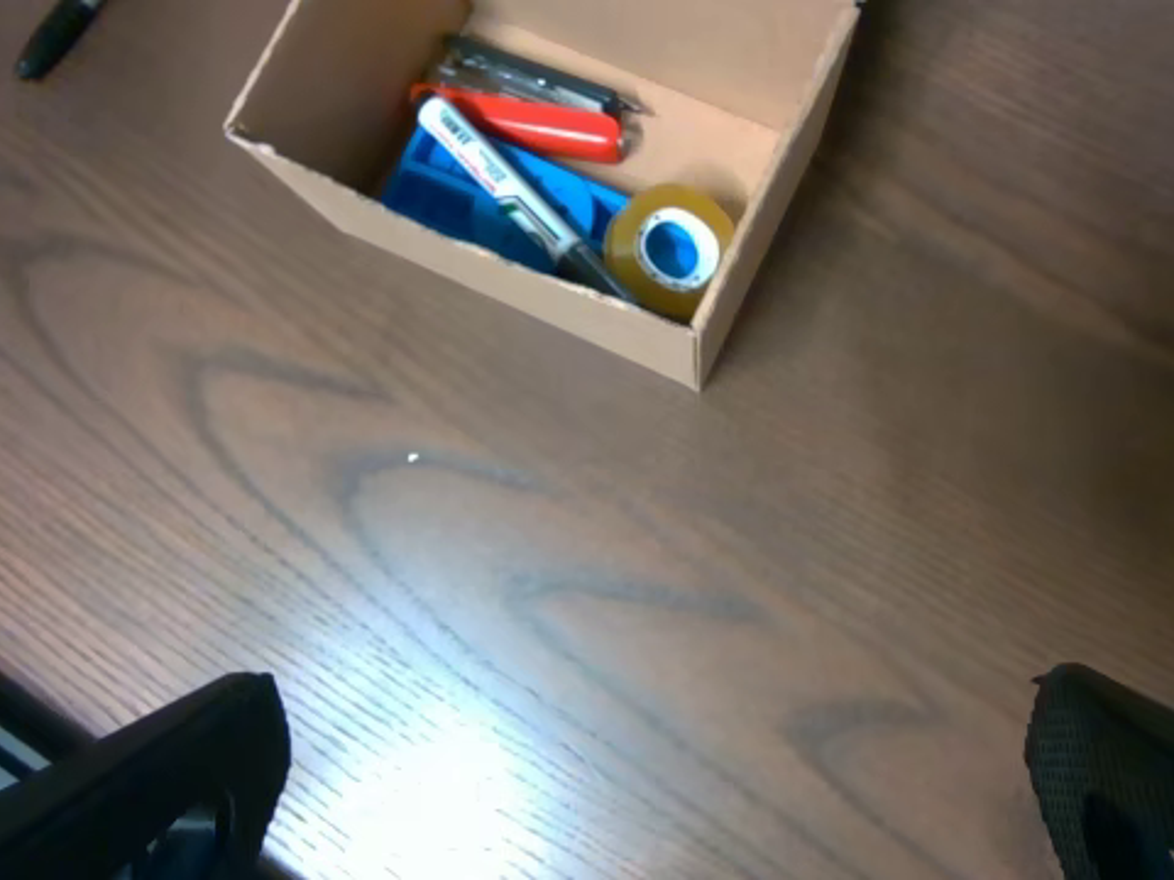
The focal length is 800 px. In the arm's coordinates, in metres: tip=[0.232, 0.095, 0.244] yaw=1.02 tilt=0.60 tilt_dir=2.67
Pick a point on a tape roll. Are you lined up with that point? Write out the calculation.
Tape roll: pixel (668, 233)
Going straight down, the gripper lands at: (684, 615)
Error right in the picture: about -0.005 m
Error up in the picture: about 0.161 m
Picture right, in the arm's axes = (cos(yaw), sin(yaw)) = (cos(1.02), sin(1.02)) = (0.523, 0.852)
Picture up, in the arm's axes = (-sin(yaw), cos(yaw)) = (-0.852, 0.523)
Move = error right * picture right + error up * picture up = -0.005 * (0.523, 0.852) + 0.161 * (-0.852, 0.523) = (-0.140, 0.080) m
Target = tip + move = (0.232, 0.095) + (-0.140, 0.080) = (0.092, 0.175) m
Distance to move = sqrt((-0.140)^2 + 0.080^2) = 0.161 m
Lined up (within 0.02 m)? 0.161 >= 0.02, so no
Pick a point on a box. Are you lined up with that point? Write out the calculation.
Box: pixel (722, 62)
Going straight down, the gripper lands at: (684, 615)
Error right in the picture: about 0.019 m
Error up in the picture: about 0.237 m
Picture right, in the arm's axes = (cos(yaw), sin(yaw)) = (cos(1.02), sin(1.02)) = (0.523, 0.852)
Picture up, in the arm's axes = (-sin(yaw), cos(yaw)) = (-0.852, 0.523)
Move = error right * picture right + error up * picture up = 0.019 * (0.523, 0.852) + 0.237 * (-0.852, 0.523) = (-0.192, 0.140) m
Target = tip + move = (0.232, 0.095) + (-0.192, 0.140) = (0.040, 0.235) m
Distance to move = sqrt((-0.192)^2 + 0.140^2) = 0.238 m
Lined up (within 0.02 m)? 0.238 >= 0.02, so no
